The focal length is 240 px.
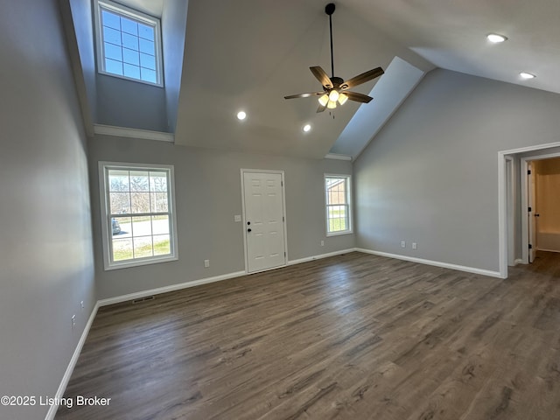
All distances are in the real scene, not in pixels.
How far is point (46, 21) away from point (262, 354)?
3448 mm

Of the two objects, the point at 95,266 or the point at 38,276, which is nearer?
the point at 38,276

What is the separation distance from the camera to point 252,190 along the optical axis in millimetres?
5062

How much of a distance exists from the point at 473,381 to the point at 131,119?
5.70 m

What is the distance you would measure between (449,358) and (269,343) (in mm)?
1678

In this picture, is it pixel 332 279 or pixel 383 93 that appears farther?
pixel 383 93

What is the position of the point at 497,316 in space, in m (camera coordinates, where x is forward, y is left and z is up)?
(2.88, -2.60, -1.27)

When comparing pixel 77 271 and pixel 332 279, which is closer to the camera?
pixel 77 271

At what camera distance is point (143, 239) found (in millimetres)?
4047

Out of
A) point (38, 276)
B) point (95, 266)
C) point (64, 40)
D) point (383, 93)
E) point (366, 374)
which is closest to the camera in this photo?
point (38, 276)

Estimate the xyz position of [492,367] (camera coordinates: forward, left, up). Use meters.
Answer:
(2.04, -1.80, -1.34)

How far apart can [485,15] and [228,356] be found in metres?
3.72

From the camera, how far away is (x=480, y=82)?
422 cm

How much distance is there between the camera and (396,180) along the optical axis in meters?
5.68

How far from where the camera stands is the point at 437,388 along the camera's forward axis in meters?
1.85

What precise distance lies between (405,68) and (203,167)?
4555 millimetres

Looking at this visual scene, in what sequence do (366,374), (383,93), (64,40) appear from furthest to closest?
1. (383,93)
2. (64,40)
3. (366,374)

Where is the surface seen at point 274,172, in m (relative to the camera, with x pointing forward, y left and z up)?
(5.37, 0.13, 0.83)

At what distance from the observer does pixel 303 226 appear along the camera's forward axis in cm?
580

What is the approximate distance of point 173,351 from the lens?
2.46 meters

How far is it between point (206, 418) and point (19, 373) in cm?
112

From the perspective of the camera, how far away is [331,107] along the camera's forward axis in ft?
10.3

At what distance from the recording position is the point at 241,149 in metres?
4.89
